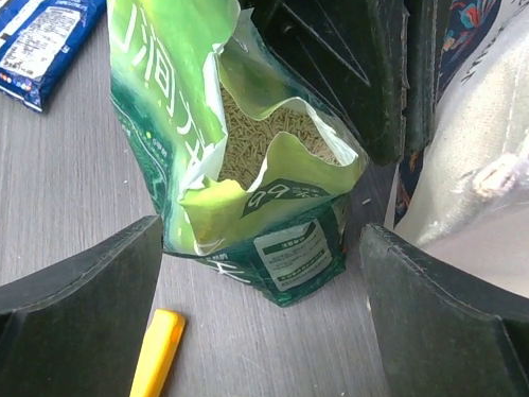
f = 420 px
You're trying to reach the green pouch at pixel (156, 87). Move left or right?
Left for the green pouch.
